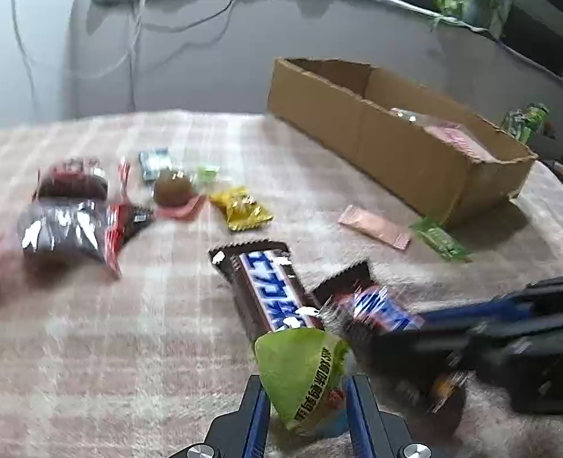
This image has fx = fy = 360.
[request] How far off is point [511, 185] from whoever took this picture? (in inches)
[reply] 10.9 inches
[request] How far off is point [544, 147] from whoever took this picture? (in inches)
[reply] 32.2 inches
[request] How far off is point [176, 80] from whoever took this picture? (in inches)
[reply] 27.8 inches
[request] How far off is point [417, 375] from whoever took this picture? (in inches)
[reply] 4.6 inches
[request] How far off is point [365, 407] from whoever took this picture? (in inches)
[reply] 3.6 inches
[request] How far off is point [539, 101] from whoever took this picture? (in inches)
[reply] 33.1 inches
